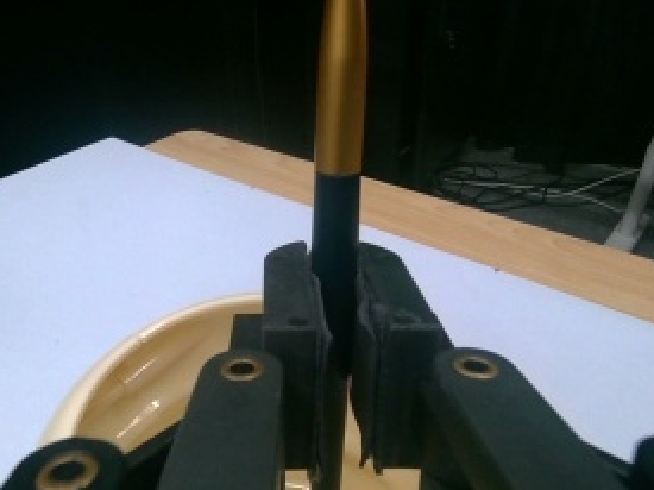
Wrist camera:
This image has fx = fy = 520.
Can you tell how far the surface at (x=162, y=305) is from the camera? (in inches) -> about 11.7 in
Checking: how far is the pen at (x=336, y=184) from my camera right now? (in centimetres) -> about 8.8 cm
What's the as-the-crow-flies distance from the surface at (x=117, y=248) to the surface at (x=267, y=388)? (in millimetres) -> about 315 mm
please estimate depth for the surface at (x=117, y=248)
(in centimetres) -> about 34.7 cm
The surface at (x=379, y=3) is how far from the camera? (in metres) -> about 1.388 m
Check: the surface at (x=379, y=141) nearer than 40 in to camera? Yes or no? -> no
